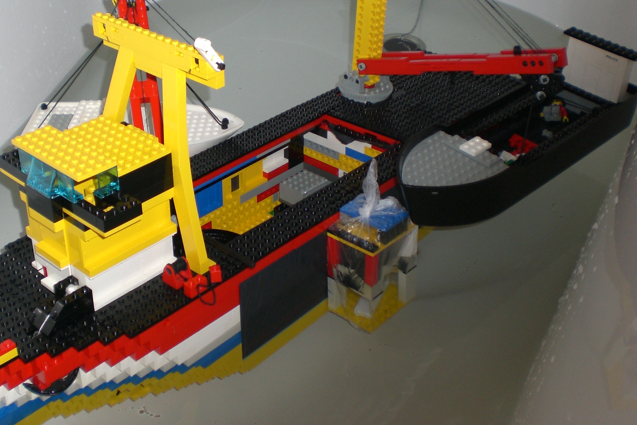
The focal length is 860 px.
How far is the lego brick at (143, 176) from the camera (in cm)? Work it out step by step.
Edge pixels: (121, 193), (172, 169)
True size ≈ 4.0 cm
Size in the image = √((172 − 121)² + (193 − 169)²) = 56 px
Distance from the camera = focal length × true size ÷ size in the image = 860 × 4.0 ÷ 56 = 61.4 cm
